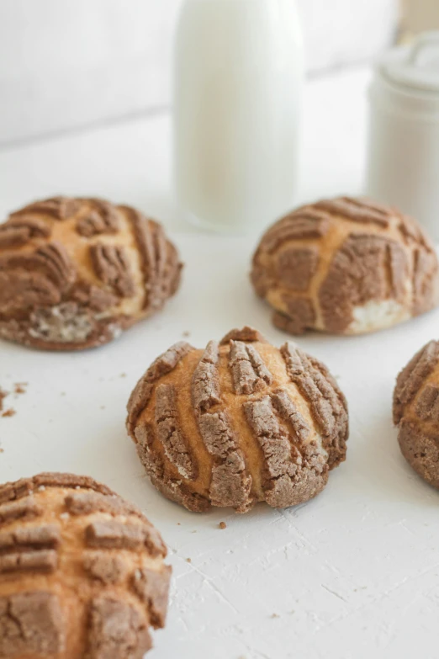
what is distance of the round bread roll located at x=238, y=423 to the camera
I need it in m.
about 0.545 metres
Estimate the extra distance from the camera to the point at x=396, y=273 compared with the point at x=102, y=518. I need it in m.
about 0.164 metres
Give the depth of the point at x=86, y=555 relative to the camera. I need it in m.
about 0.470 metres
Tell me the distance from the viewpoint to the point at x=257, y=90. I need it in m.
about 0.716 metres
